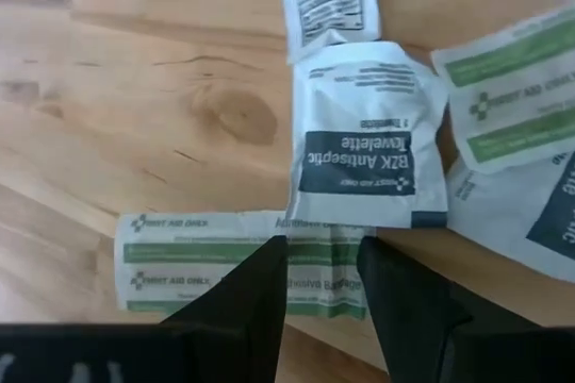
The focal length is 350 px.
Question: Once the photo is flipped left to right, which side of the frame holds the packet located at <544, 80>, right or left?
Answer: left

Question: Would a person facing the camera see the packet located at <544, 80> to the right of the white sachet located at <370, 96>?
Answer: no

